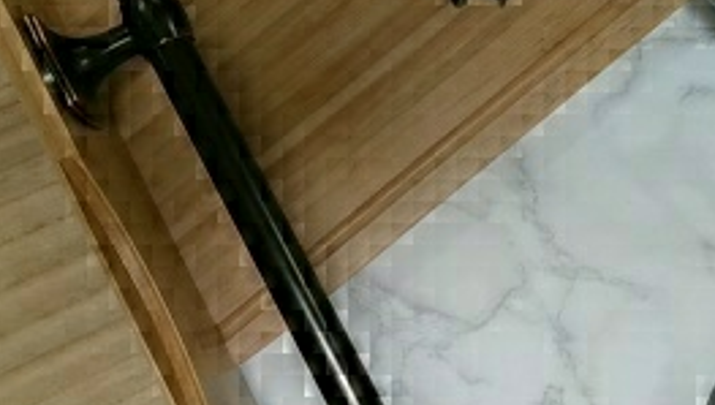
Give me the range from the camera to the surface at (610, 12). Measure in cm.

43.4

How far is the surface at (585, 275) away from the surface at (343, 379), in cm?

14.8

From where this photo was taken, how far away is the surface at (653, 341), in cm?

43.4

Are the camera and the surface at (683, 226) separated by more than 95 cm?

no

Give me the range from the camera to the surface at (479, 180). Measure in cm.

43.8

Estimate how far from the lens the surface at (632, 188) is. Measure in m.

0.437

